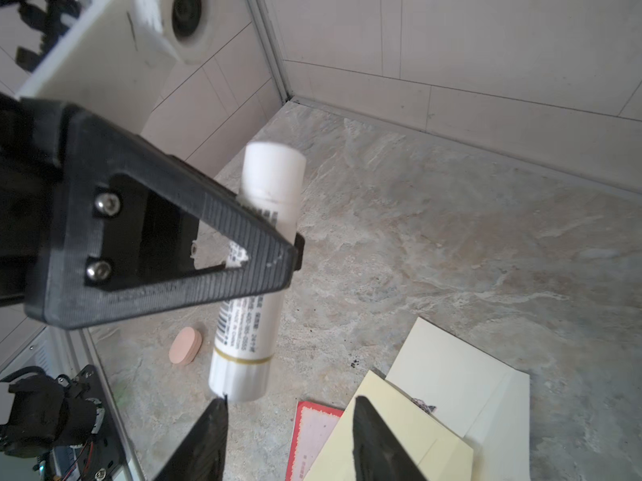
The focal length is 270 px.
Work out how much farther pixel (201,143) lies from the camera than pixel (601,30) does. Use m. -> 0.304
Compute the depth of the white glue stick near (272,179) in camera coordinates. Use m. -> 0.098
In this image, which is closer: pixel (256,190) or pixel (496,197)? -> pixel (256,190)
